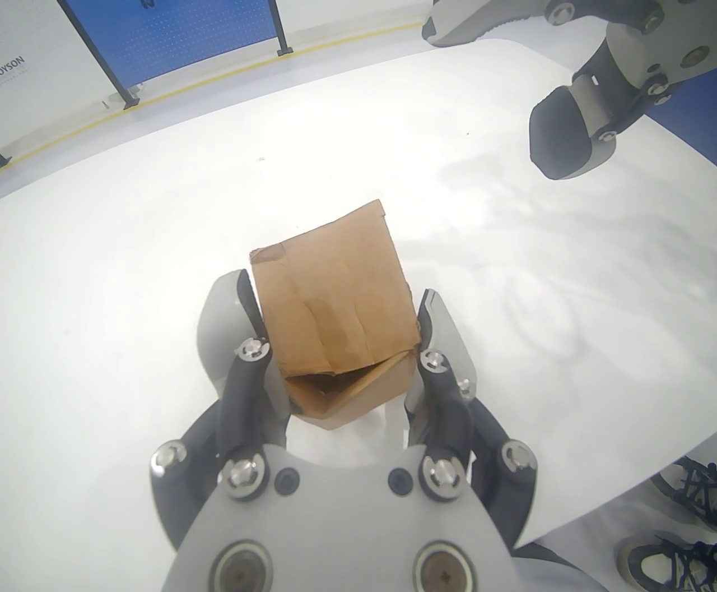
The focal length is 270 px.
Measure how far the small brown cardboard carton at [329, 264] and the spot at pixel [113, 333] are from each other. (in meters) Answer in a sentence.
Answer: In the real scene, the small brown cardboard carton at [329, 264] and the spot at pixel [113, 333] are separated by 0.235 m, point to point.
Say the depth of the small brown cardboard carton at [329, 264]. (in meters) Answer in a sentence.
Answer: The distance from the camera to the small brown cardboard carton at [329, 264] comes out to 0.139 m.
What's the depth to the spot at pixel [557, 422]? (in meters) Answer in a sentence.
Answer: In this image, the depth of the spot at pixel [557, 422] is roughly 0.158 m.
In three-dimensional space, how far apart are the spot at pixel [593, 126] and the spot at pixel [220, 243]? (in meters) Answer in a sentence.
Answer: The spot at pixel [593, 126] and the spot at pixel [220, 243] are 0.305 m apart.
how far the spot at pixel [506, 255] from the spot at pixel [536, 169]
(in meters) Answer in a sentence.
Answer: A string stretched from the spot at pixel [506, 255] to the spot at pixel [536, 169] would measure 0.124 m.
